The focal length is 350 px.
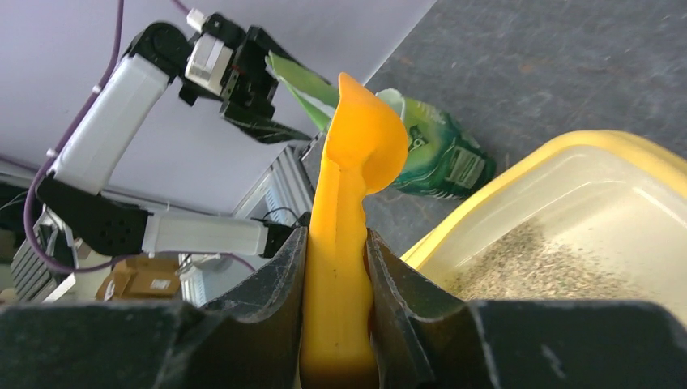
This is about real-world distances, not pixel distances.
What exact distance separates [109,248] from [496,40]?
2.116 feet

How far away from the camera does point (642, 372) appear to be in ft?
0.10

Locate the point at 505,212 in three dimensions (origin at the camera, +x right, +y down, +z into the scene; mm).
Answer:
(213, 23, 452)

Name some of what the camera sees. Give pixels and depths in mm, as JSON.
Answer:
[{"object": "bag", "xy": [437, 154], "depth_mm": 421}, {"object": "scoop", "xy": [348, 203], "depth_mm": 144}]

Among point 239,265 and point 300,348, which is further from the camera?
point 239,265

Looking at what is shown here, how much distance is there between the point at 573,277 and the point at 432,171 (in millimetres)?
207

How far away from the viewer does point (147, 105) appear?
456 millimetres

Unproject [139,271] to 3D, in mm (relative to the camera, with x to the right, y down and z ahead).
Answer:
(-1635, 620, 2801)

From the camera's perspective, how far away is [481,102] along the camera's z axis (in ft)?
1.82

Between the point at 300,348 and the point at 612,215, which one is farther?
the point at 612,215

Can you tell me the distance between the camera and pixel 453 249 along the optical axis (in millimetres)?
468

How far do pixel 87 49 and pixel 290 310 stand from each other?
0.71m

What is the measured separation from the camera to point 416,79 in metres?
0.66

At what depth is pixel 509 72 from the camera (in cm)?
53.4

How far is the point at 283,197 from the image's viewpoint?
0.85 meters

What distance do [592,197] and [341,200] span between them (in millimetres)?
408

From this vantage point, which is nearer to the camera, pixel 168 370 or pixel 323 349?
pixel 168 370

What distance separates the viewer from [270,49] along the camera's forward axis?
1.499 ft
